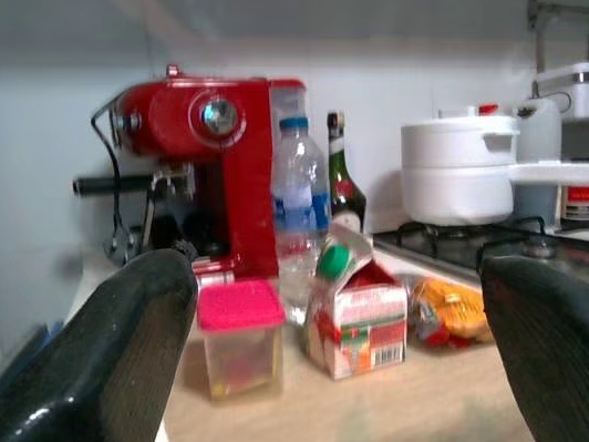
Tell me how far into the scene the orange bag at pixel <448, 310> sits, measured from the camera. The camera is 38.8 cm from the orange bag at pixel <448, 310>.
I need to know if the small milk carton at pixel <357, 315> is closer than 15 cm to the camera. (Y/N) N
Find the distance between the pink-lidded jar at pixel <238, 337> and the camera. I'd estimate 32.7 cm.
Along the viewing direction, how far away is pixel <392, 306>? Pixel <392, 306> sits about 36.4 cm away.
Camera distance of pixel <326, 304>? Around 36.5 cm.
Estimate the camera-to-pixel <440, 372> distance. 36.6 cm from the camera.
